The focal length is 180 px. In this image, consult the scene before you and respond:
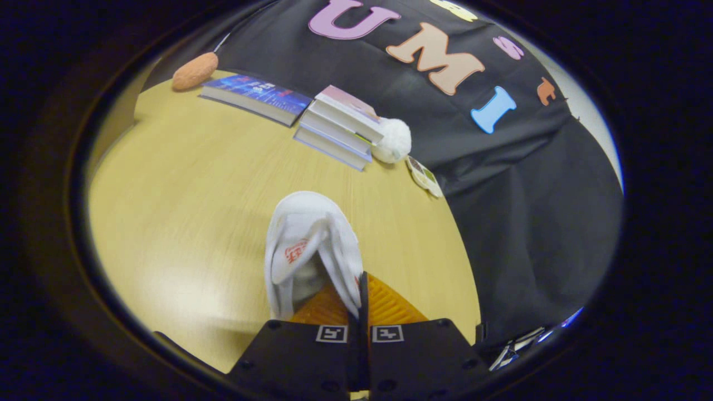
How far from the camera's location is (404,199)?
0.425 metres

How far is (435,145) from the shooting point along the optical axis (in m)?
0.746

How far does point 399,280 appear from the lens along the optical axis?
0.810ft

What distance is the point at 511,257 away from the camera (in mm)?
660

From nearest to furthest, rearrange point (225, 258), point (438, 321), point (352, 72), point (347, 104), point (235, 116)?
point (438, 321) → point (225, 258) → point (235, 116) → point (347, 104) → point (352, 72)

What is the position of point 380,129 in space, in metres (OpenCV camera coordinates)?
(0.042, -0.189, 0.353)

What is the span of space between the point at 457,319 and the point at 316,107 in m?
0.542

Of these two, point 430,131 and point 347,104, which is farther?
point 430,131

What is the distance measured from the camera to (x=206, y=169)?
16.7 centimetres

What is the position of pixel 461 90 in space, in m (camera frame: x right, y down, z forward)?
(0.426, -0.566, 0.523)

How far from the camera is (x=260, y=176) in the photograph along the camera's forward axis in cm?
21.9

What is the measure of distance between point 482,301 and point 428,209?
2.460 ft

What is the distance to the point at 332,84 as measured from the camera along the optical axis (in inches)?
21.08

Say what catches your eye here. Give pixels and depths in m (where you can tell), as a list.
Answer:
- wooden tabletop (184, 183)
- white fluffy ball (393, 140): 0.417 m
- blue-covered book (257, 97): 0.264 m
- orange oval plush (194, 70)
- small printed card (424, 176): 0.583 m

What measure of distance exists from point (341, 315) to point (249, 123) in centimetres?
36.7

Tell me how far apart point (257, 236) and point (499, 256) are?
101.8 cm

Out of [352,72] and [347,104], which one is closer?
[347,104]

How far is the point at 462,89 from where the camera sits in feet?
1.706
